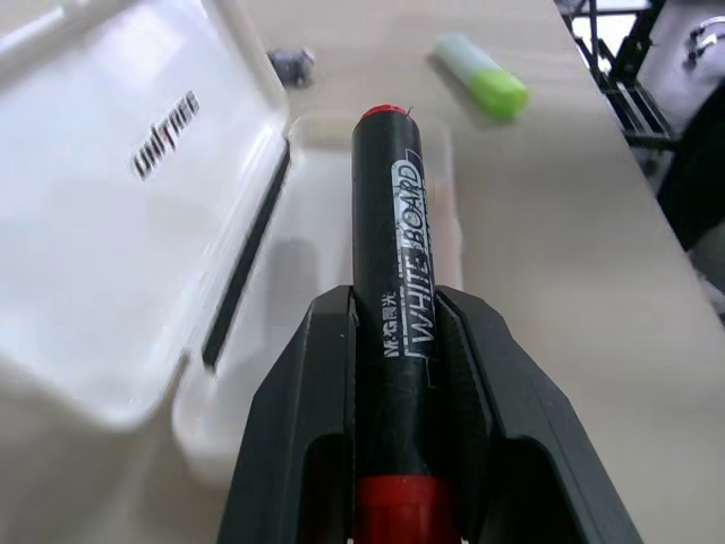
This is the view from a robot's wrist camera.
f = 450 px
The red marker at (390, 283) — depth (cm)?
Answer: 8.8
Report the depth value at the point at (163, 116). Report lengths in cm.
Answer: 13.5
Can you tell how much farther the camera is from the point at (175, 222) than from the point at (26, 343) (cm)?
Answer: 4.6
